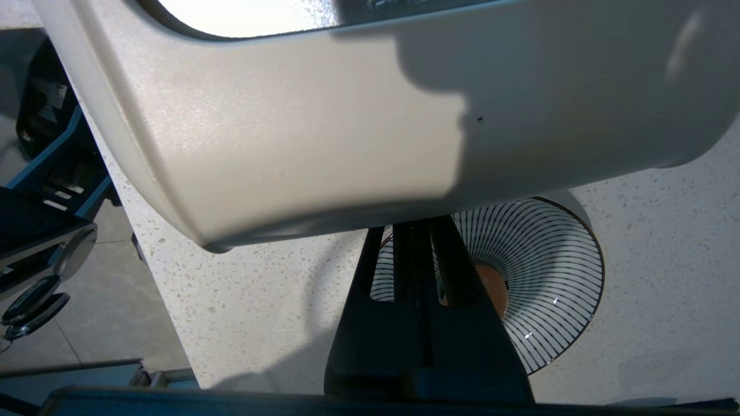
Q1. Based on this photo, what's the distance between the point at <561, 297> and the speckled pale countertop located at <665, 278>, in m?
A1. 0.106 m.

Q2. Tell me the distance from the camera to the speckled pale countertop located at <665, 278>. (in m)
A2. 0.313 m.

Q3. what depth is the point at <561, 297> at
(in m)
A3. 0.287 m.

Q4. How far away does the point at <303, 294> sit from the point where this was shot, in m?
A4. 0.286 m.

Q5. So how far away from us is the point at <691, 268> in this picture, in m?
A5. 0.311 m.

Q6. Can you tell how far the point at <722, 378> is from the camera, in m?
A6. 0.383 m.

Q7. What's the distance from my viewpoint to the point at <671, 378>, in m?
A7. 0.376 m.

